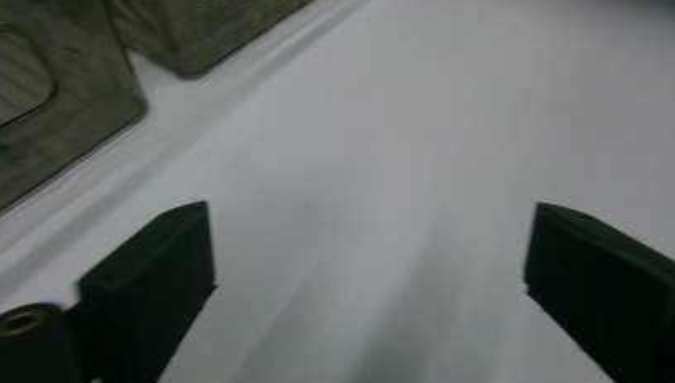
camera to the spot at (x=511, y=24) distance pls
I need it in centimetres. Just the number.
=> 26.8
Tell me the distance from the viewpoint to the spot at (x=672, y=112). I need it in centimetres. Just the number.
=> 21.9
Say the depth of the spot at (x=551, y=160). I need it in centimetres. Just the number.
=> 18.7
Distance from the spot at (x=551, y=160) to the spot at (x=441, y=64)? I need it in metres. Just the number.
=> 0.090
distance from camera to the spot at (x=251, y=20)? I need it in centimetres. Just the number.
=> 21.3
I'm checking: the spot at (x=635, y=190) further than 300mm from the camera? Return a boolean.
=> False
